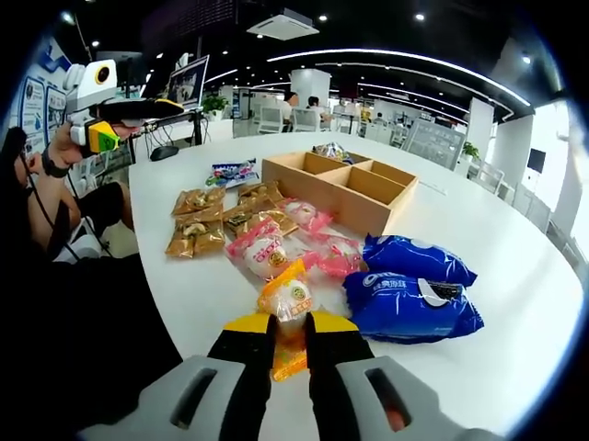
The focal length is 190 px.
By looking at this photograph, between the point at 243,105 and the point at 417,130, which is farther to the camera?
the point at 243,105

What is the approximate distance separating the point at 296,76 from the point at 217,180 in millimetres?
5551

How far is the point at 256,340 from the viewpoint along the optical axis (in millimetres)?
73

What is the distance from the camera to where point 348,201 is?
0.682 feet

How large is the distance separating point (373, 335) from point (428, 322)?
0.039m

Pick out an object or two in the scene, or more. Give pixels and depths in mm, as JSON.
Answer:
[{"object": "brown mixed-nut packets", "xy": [195, 234], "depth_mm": 182}, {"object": "wooden tray", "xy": [336, 198], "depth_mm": 217}, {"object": "small blue-and-white packet", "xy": [230, 173], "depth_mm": 295}, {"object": "orange QQ candy packet", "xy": [287, 303], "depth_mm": 104}]

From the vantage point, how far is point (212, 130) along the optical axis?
68.76 inches

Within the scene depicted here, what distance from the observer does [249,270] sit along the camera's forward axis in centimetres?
16.0

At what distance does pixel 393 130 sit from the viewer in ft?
14.136

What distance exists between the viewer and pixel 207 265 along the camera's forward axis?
161mm

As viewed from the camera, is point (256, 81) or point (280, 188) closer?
point (280, 188)

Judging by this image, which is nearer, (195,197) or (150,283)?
(150,283)

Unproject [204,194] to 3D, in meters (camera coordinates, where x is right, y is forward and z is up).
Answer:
(-0.124, 0.258, 0.043)

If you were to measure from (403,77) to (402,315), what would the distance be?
6144 millimetres

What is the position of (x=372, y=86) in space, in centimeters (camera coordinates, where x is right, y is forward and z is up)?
(241.2, 431.0, 409.2)

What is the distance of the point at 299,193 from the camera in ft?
0.831

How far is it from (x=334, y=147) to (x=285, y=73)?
579.6 centimetres

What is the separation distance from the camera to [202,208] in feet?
0.748
